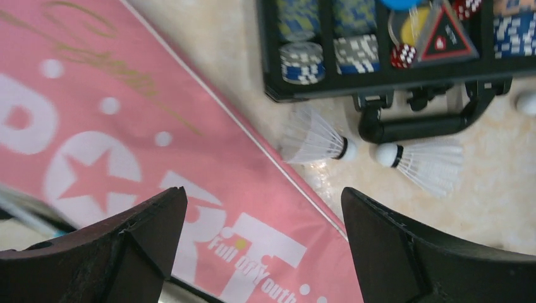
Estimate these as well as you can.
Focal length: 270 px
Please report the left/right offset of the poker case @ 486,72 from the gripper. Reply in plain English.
Taken left-right from the claw, the poker case is located 216 millimeters right.
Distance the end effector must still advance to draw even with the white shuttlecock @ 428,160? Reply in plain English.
The along-axis distance from the fingertips to the white shuttlecock @ 428,160 works out to 95 millimeters.
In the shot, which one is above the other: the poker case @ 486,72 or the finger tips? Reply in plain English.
In the shot, the poker case @ 486,72 is above the finger tips.
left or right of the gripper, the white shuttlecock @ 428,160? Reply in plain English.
The white shuttlecock @ 428,160 lies to the gripper's right.
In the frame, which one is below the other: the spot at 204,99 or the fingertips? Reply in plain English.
In the frame, the fingertips are below the spot at 204,99.
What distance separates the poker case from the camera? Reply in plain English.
Measured from the camera, the poker case is 262 millimeters away.
